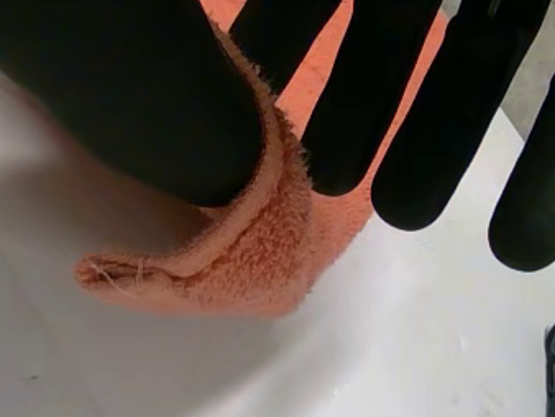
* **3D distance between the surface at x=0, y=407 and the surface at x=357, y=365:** 4.9 inches
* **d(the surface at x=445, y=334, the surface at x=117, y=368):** 6.6 inches
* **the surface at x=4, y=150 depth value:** 6.9 inches
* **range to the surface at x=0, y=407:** 5.3 inches
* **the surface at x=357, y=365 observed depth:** 8.9 inches
